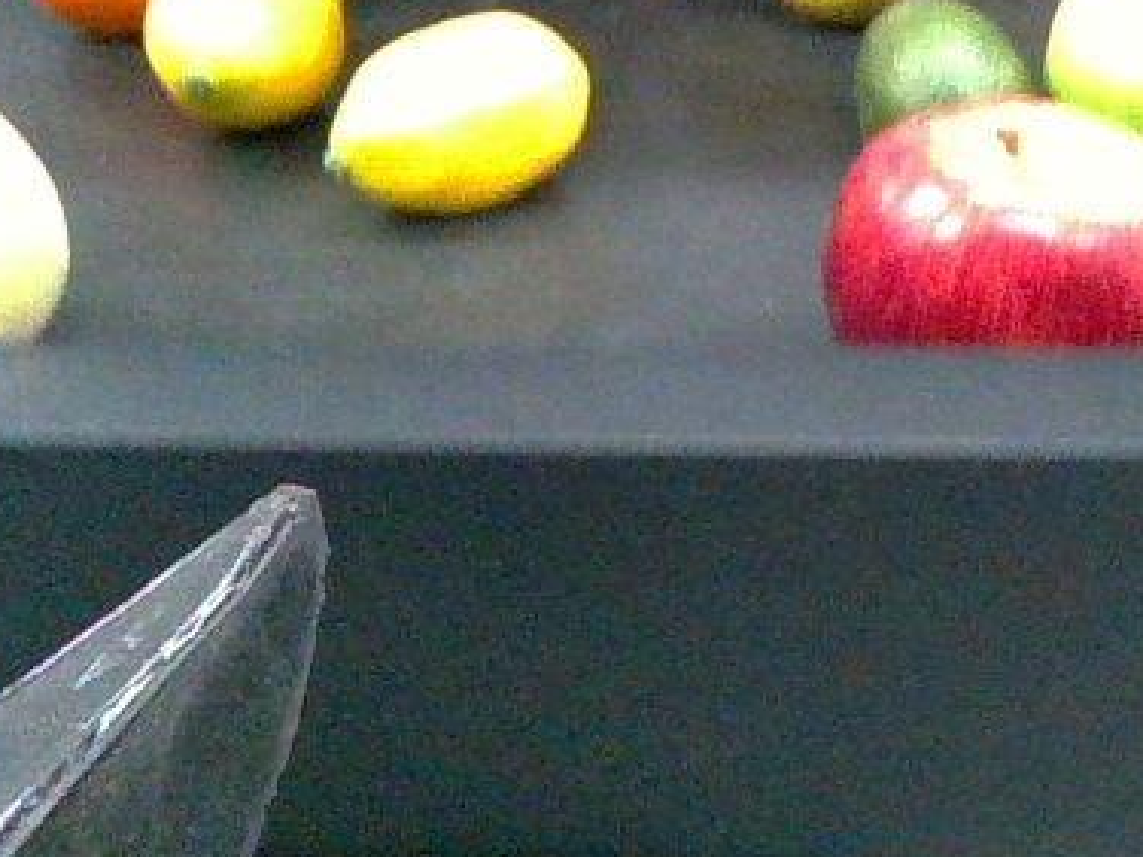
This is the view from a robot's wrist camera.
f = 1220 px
Query: Before I do anything, I need to know how wide the lemon at pixel (463, 113) is.
Result: 6.1 cm.
Query: Whats the length of the lemon at pixel (463, 113)
Result: 8.7 cm.
